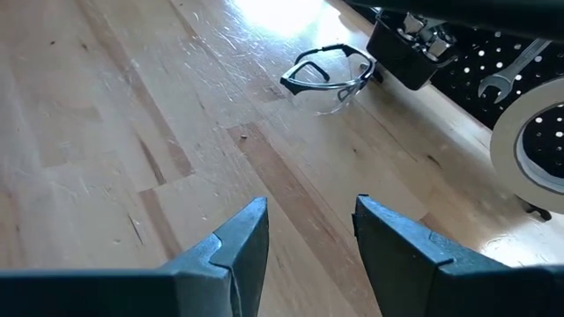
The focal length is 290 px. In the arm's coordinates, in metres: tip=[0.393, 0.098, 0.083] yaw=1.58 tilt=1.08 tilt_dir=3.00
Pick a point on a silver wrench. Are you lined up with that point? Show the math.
Silver wrench: at (502, 78)
Going straight down, the gripper lands at: (260, 286)
Gap right in the image ≈ 0.223 m
Gap up in the image ≈ 0.195 m
Image right, in the arm's axes = (cos(yaw), sin(yaw)) = (cos(1.58), sin(1.58)) = (-0.009, 1.000)
Image up, in the arm's axes = (-sin(yaw), cos(yaw)) = (-1.000, -0.009)
Move = gap right * image right + gap up * image up = 0.223 * (-0.009, 1.000) + 0.195 * (-1.000, -0.009) = (-0.197, 0.221) m
Target = tip + move = (0.393, 0.098) + (-0.197, 0.221) = (0.196, 0.319) m
Length of the move = sqrt((-0.197)^2 + 0.221^2) = 0.296 m
Lined up (within 0.02 m)? 0.296 >= 0.02, so no
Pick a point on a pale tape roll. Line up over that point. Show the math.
Pale tape roll: at (539, 187)
Going straight down, the gripper lands at: (260, 286)
Gap right in the image ≈ 0.232 m
Gap up in the image ≈ 0.085 m
Image right, in the arm's axes = (cos(yaw), sin(yaw)) = (cos(1.58), sin(1.58)) = (-0.009, 1.000)
Image up, in the arm's axes = (-sin(yaw), cos(yaw)) = (-1.000, -0.009)
Move = gap right * image right + gap up * image up = 0.232 * (-0.009, 1.000) + 0.085 * (-1.000, -0.009) = (-0.087, 0.231) m
Target = tip + move = (0.393, 0.098) + (-0.087, 0.231) = (0.306, 0.329) m
Length of the move = sqrt((-0.087)^2 + 0.231^2) = 0.247 m
Lined up before the move (within 0.02 m)? 0.247 >= 0.02, so no
